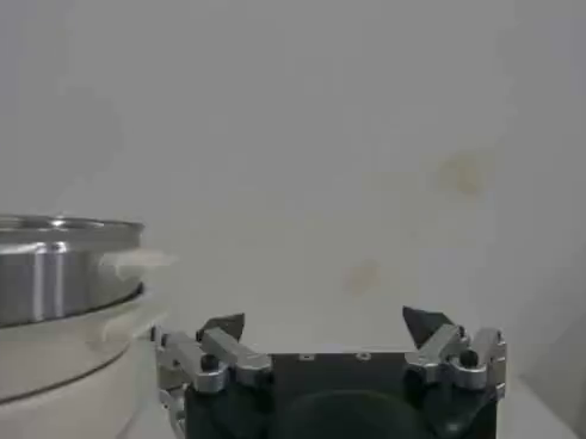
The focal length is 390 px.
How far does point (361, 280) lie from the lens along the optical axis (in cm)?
62.6

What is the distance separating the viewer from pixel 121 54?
0.685m

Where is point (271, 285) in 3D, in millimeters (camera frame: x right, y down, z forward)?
(-36, 111, 653)

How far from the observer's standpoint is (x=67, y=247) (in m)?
0.324

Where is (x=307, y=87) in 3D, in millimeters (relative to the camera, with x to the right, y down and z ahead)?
(23, -212, 630)

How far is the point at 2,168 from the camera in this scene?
2.408ft

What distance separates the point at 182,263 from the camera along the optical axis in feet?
2.231

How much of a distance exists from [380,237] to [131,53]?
52.8 cm

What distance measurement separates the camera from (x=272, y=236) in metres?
0.649

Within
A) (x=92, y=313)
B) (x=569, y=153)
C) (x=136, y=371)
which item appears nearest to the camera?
(x=92, y=313)

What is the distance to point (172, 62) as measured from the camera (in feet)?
2.194

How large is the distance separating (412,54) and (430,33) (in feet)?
0.132

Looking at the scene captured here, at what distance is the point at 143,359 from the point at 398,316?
40.6 centimetres

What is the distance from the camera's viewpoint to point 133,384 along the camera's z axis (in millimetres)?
420

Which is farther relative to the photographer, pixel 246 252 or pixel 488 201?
pixel 246 252

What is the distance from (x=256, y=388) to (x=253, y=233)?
21.09 inches

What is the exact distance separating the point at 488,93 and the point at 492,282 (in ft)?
0.949

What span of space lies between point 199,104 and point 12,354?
47.1 centimetres

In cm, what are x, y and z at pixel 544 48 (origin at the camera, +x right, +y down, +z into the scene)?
(37.7, -25.6, 56.7)

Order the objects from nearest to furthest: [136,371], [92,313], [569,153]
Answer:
1. [92,313]
2. [136,371]
3. [569,153]

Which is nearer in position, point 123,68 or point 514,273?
point 514,273

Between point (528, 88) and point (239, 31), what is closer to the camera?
point (528, 88)

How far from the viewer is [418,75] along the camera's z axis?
0.599m
